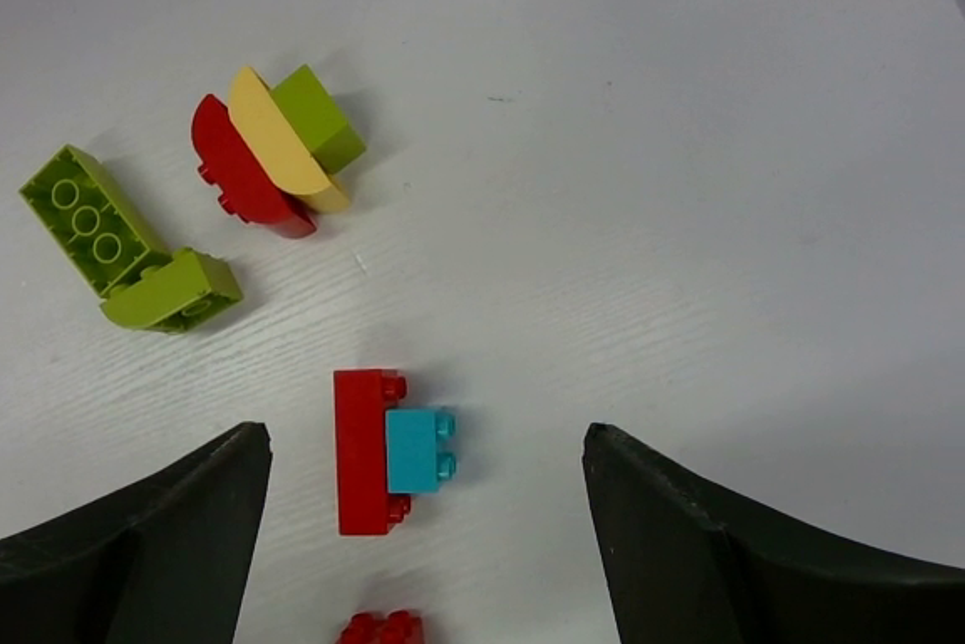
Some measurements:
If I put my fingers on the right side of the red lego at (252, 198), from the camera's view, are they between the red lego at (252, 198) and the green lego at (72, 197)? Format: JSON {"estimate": "no"}
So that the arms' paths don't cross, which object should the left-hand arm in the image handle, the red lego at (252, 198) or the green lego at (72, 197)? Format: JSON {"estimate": "the green lego"}
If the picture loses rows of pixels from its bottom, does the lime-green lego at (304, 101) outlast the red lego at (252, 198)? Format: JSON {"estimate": "yes"}
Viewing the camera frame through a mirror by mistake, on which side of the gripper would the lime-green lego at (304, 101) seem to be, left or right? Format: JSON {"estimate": "right"}
